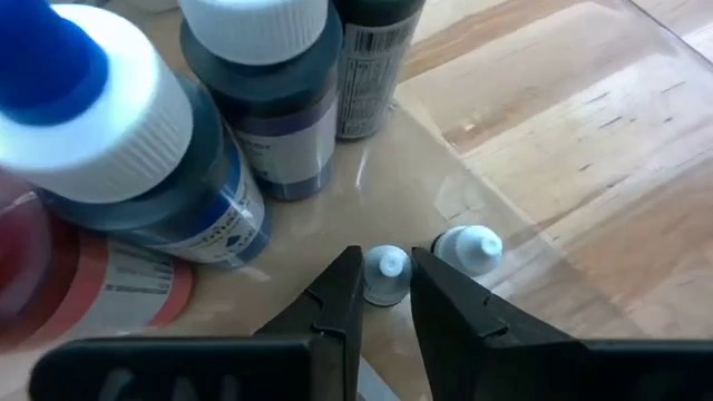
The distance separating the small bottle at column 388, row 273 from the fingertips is 0.9 centimetres.
